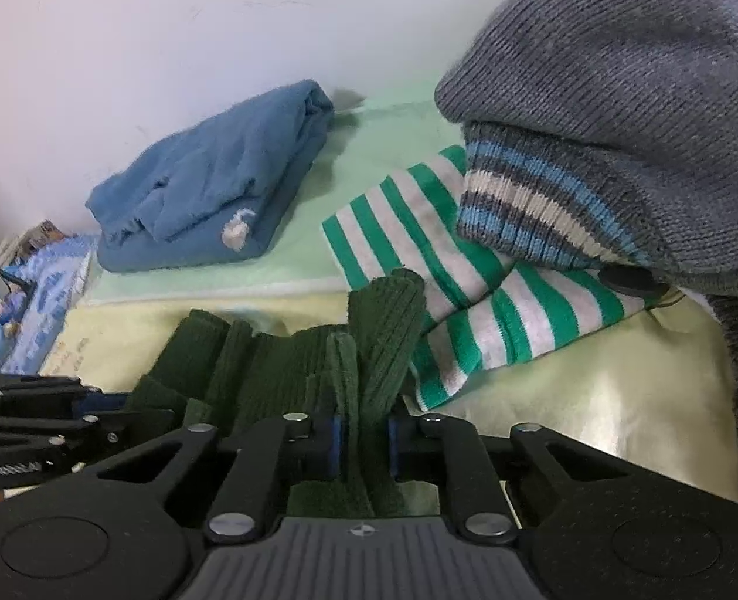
Prompt: Please tell me the depth of the surface at (309, 110) as seen from the camera. (Unit: centimeters) Round it.
Response: 34

Prompt: Measure how far the surface at (239, 465) and the surface at (3, 329) are from each other. (Unit: centimeters) Round it.
Response: 84

Prompt: Taking depth into account, what's the distance between the surface at (646, 396) and the surface at (537, 335) (centimeters)? Round it.
Response: 5

Prompt: Is the surface at (239, 465) more than 10 cm from where the picture was taken? (yes/no)
Response: No.

Prompt: If I'm looking through this camera, how far away is the surface at (470, 143) (centimeters)? Round it.
Response: 16

Prompt: How far does the camera sit from the surface at (90, 165) (centimeters)? Round it.
Response: 60

Prompt: Estimate depth: the surface at (537, 335). (Unit: centimeters) Round it.
Response: 15

Prompt: Is the surface at (3, 329) out past 130 cm from the camera? (yes/no)
Response: No.

